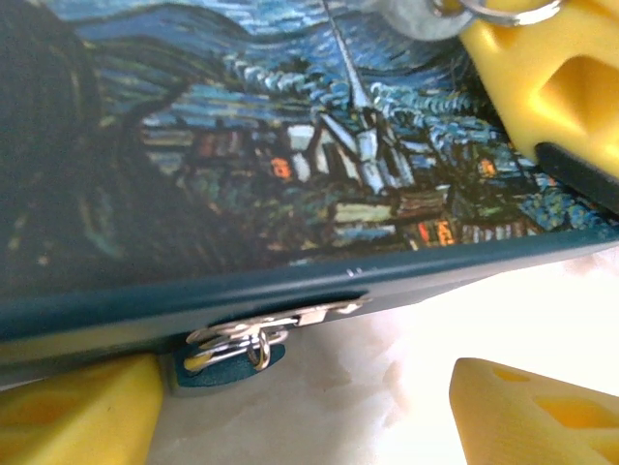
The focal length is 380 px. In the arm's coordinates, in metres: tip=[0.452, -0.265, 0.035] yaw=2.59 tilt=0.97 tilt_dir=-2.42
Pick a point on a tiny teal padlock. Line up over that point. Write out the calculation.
Tiny teal padlock: pixel (224, 369)
Spot straight below the gripper: (280, 381)
Offset right in the image ≈ -0.020 m
Offset up in the image ≈ 0.000 m
Image right, in the arm's axes = (cos(yaw), sin(yaw)) = (cos(2.59), sin(2.59)) = (-0.852, 0.524)
Image up, in the arm's axes = (-sin(yaw), cos(yaw)) = (-0.524, -0.852)
Move = offset right * image right + offset up * image up = -0.020 * (-0.852, 0.524) + 0.000 * (-0.524, -0.852) = (0.017, -0.010) m
Target = tip + move = (0.452, -0.265) + (0.017, -0.010) = (0.469, -0.275) m
Distance to move = sqrt(0.017^2 + (-0.010)^2) = 0.01972 m
Already lined up (within 0.02 m)? 0.01972 < 0.02, so yes
